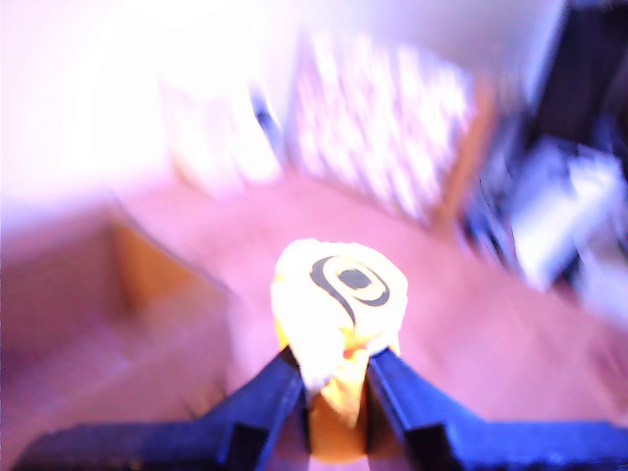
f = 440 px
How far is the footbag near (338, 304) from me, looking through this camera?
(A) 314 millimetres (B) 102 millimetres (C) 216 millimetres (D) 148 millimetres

B

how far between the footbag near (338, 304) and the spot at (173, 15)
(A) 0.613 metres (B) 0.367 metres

A

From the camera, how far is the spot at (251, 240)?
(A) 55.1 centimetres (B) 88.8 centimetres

A

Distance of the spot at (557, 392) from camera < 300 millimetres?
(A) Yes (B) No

B

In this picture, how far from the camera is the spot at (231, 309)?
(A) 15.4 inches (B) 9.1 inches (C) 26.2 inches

B

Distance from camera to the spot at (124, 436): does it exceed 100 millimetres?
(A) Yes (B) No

B

